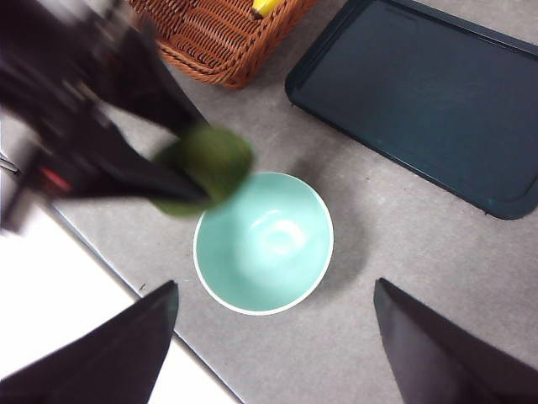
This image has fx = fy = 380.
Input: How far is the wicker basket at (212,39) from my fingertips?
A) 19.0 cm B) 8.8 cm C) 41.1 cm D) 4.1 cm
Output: C) 41.1 cm
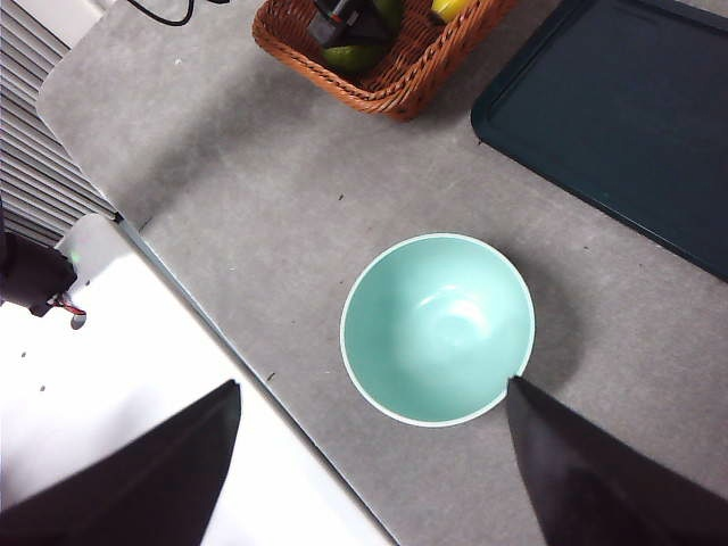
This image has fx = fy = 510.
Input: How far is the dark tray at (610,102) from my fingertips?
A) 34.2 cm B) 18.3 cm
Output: A) 34.2 cm
